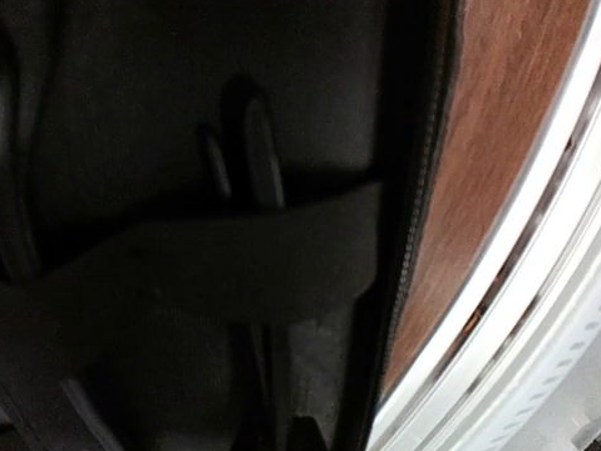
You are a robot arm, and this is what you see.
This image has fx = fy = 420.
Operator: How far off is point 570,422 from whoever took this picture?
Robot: approximately 10.8 inches
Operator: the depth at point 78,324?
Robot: approximately 2.1 inches
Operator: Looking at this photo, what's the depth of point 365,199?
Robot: approximately 2.6 inches
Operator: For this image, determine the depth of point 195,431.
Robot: approximately 3.6 inches
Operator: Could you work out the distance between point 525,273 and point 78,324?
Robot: approximately 4.8 inches
